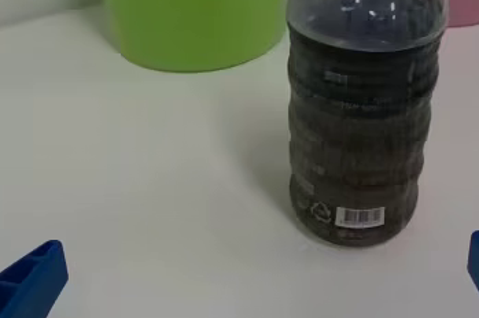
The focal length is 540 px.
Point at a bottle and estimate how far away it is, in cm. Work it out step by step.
Location: (364, 58)
Edge pixels: (290, 49), (439, 49)
Apparent size = 439 − 290 = 149 px
Real size ≈ 6.3 cm
Distance from the camera = focal length × real size / apparent size = 540 × 6.3 / 149 = 22.8 cm
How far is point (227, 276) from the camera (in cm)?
26.3
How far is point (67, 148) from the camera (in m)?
0.352
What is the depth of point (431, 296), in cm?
24.7
